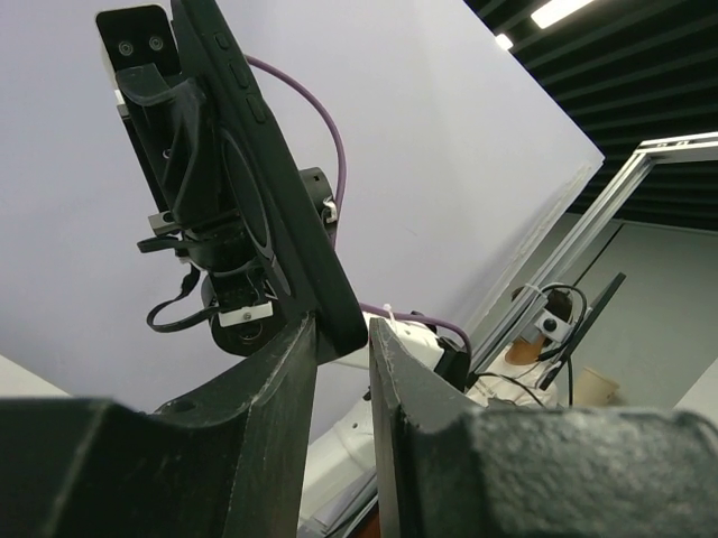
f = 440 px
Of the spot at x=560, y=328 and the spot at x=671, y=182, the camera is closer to the spot at x=560, y=328.
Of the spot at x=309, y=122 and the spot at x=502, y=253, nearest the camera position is the spot at x=309, y=122.
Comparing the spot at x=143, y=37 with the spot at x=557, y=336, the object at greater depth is the spot at x=557, y=336.
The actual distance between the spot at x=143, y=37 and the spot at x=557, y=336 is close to 0.727 m.
